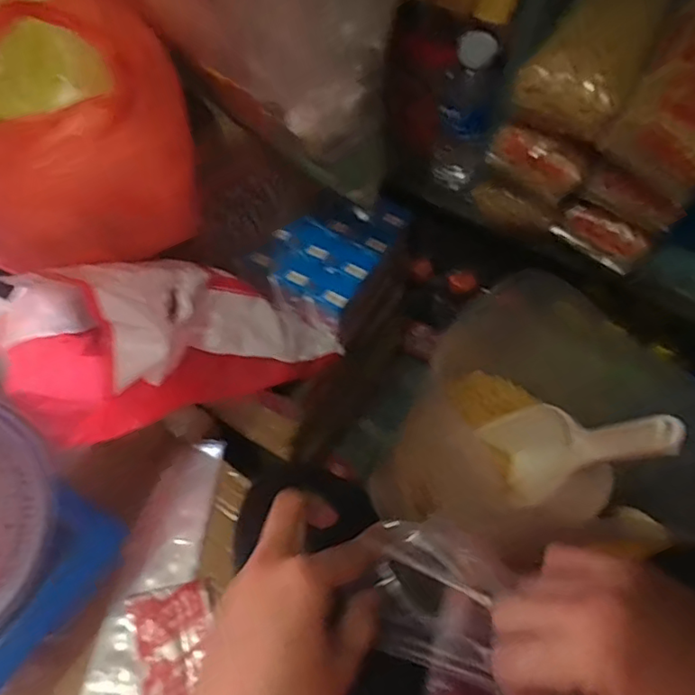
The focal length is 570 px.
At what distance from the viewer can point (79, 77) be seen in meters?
0.38

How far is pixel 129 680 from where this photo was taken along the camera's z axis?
0.54 meters

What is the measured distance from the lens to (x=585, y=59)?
470 millimetres

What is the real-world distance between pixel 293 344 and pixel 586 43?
0.36 m

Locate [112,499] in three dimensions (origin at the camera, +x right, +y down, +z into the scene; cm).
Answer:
(-25.8, 16.6, 60.2)

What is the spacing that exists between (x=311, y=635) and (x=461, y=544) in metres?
0.12

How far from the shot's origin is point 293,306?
0.64 m

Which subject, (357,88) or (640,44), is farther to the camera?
(640,44)

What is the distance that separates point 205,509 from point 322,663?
0.42 m

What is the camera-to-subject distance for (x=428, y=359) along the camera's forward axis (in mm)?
923

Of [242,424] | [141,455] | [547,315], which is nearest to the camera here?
[141,455]

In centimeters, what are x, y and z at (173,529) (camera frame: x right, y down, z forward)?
(-19.4, 20.1, 61.8)

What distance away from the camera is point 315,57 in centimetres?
38.8

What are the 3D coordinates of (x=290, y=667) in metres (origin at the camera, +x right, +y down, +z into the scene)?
(-0.025, 0.134, 0.240)

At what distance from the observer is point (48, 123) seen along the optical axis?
11.63 inches

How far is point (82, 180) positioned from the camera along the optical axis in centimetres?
34.7

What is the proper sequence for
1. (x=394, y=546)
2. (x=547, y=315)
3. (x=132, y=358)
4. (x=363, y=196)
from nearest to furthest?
(x=394, y=546)
(x=132, y=358)
(x=363, y=196)
(x=547, y=315)

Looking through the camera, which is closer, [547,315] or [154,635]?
[154,635]

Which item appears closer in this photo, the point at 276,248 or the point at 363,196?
the point at 363,196

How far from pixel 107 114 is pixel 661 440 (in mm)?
394

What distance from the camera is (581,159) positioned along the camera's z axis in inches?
20.72

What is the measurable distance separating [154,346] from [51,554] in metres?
0.21

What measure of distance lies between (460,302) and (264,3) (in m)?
0.58
